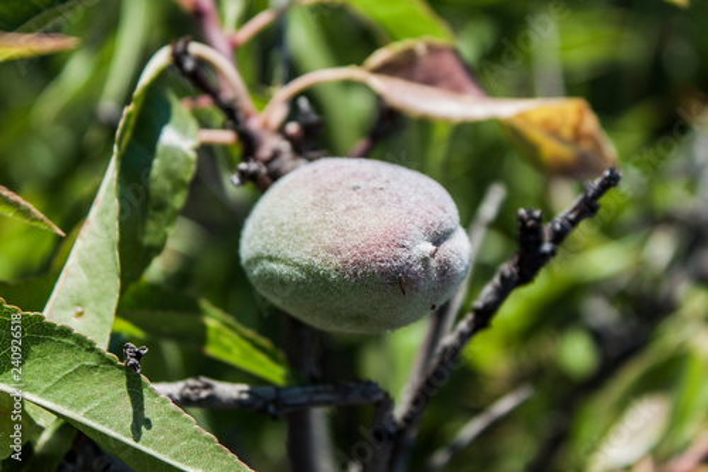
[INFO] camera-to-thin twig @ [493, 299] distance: 17.2cm.
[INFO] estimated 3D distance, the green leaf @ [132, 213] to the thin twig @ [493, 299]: 5.8cm.
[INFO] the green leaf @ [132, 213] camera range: 17.7cm.
